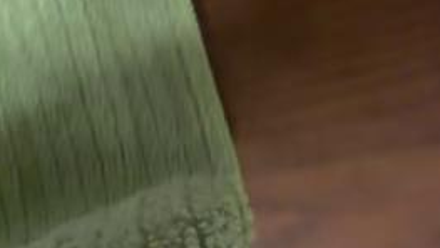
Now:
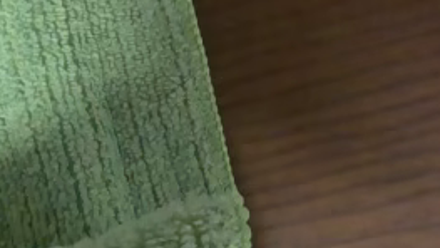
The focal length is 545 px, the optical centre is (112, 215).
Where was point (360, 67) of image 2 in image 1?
out of view
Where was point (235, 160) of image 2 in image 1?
[212, 59]
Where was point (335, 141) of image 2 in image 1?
[297, 41]
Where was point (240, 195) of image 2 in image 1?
[217, 88]
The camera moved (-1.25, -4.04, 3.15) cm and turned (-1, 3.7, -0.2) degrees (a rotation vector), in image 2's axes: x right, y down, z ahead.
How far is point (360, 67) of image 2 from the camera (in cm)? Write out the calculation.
Same point in image 1: out of view, so can't triangulate
Depth by eye ≈ 15.1 cm
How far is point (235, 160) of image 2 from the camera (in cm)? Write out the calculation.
Same point in image 1: (212, 59)
Lens distortion: small
Corrected for the turn = (212, 59) rotated by (1, -3.7, 0.2) degrees = (177, 51)
Disparity in y = 51 − 160 = -109 px
Pixels from centre = 51 − 215 = -164 px
Depth = (focal length × move down − pixels from centre × move ahead) ÷ disparity = (545 × (-4.04) − (-164) × 3.15) ÷ (-109) = (-2201.8 − (-516.6)) ÷ (-109) = -1685.2 ÷ (-109) = 15.5 cm
